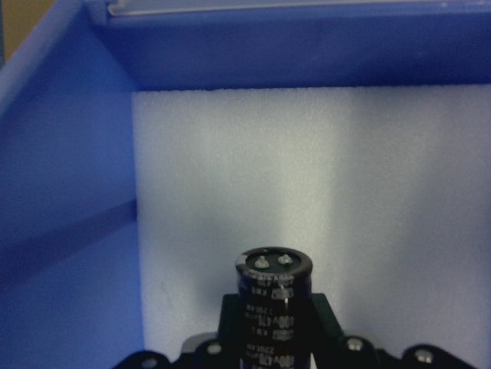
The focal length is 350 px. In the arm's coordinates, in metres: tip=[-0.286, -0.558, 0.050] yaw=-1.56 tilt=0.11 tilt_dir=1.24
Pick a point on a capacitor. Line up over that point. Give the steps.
Capacitor: at (275, 284)
Spot straight below the gripper: (274, 315)
Gap right in the image ≈ 0.001 m
Gap up in the image ≈ 0.024 m
Image right, in the arm's axes = (cos(yaw), sin(yaw)) = (cos(-1.56), sin(-1.56)) = (0.011, -1.000)
Image up, in the arm's axes = (-sin(yaw), cos(yaw)) = (1.000, 0.011)
Move = gap right · image right + gap up · image up = 0.001 · (0.011, -1.000) + 0.024 · (1.000, 0.011) = (0.024, -0.001) m
Goal = tip + move = (-0.286, -0.558) + (0.024, -0.001) = (-0.262, -0.559) m
Length of the move = √(0.024² + (-0.001)²) = 0.024 m
Lined up already (within 0.02 m)? 0.024 ≥ 0.02, so no
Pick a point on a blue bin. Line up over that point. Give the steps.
Blue bin: at (70, 310)
Spot straight below the gripper: (274, 315)
Gap right in the image ≈ -0.081 m
Gap up in the image ≈ 0.011 m
Image right, in the arm's axes = (cos(yaw), sin(yaw)) = (cos(-1.56), sin(-1.56)) = (0.011, -1.000)
Image up, in the arm's axes = (-sin(yaw), cos(yaw)) = (1.000, 0.011)
Move = gap right · image right + gap up · image up = -0.081 · (0.011, -1.000) + 0.011 · (1.000, 0.011) = (0.010, 0.081) m
Goal = tip + move = (-0.286, -0.558) + (0.010, 0.081) = (-0.276, -0.477) m
Length of the move = √(0.010² + 0.081²) = 0.082 m
Lined up already (within 0.02 m)? 0.082 ≥ 0.02, so no
